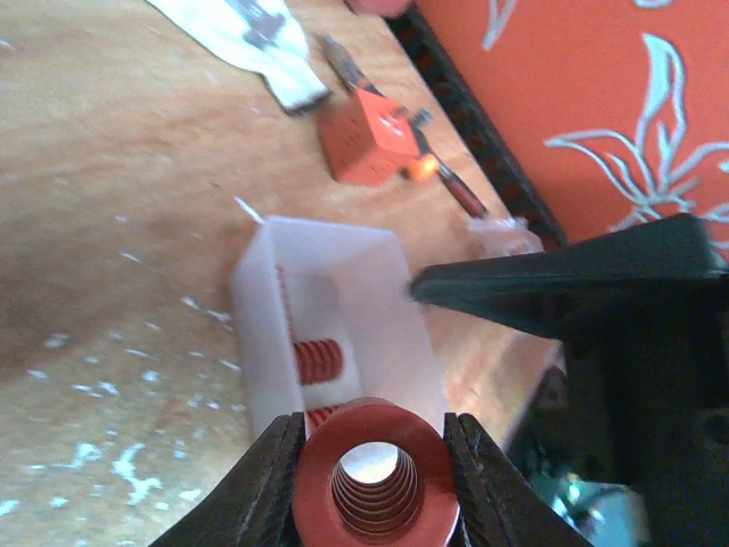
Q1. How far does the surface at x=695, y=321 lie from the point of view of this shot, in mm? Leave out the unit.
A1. 129

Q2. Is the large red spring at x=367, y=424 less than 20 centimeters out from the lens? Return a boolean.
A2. True

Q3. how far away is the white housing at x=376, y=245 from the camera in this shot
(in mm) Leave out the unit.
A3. 324

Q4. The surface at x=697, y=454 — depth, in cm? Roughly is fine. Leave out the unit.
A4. 12

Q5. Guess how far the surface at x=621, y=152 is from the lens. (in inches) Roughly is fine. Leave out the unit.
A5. 23

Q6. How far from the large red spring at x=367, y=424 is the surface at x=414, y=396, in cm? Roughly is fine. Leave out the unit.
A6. 23

